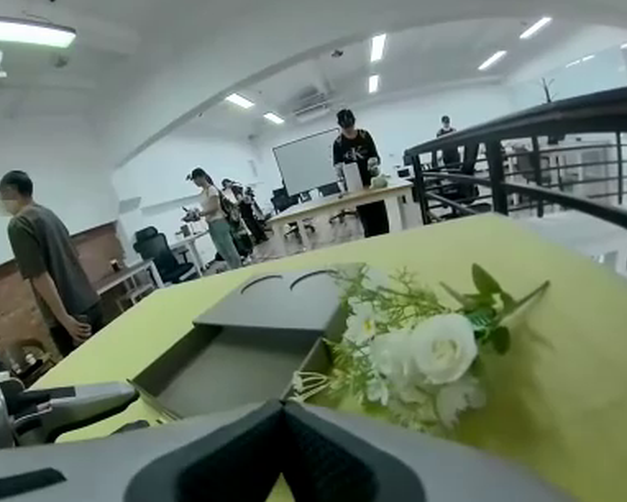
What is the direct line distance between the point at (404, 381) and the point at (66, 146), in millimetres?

3819 millimetres

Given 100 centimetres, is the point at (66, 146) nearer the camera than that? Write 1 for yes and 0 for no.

0

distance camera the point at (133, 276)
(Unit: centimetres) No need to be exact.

275 centimetres

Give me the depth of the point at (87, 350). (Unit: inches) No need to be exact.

18 inches

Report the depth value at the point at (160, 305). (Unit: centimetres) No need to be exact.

64 centimetres

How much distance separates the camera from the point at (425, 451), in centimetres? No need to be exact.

6 centimetres

